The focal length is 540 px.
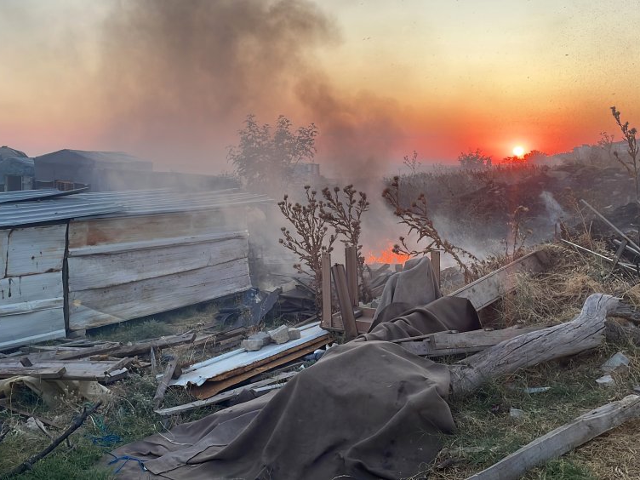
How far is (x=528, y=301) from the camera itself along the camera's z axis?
7.00 metres

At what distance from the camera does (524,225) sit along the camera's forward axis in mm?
14965

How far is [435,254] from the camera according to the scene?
7.41m

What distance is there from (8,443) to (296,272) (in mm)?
9788

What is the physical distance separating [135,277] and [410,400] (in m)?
8.17

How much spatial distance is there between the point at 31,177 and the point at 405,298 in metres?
26.0

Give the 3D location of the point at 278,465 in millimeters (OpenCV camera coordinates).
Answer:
(-334, 1808, 4359)

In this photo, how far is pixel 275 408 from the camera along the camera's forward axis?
4.77 metres

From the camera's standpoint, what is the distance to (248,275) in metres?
14.0

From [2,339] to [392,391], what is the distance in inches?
298

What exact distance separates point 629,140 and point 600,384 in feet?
18.9

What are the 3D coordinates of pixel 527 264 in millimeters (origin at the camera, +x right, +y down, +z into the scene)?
(2942, 346, 7919)

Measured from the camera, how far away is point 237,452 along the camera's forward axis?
4.66 metres

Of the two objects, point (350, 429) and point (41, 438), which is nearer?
point (350, 429)

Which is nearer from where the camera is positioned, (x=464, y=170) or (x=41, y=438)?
(x=41, y=438)

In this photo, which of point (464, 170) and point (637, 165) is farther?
point (464, 170)

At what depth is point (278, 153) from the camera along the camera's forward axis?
964 inches

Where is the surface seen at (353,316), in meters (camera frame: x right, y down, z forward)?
(0.45, 1.02, 7.34)

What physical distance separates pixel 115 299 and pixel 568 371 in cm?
841

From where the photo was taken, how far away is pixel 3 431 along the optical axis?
514 centimetres

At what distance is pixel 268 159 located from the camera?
2469 cm

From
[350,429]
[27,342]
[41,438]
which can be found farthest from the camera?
[27,342]

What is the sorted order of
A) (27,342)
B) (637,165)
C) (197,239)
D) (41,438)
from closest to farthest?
(41,438) < (27,342) < (197,239) < (637,165)
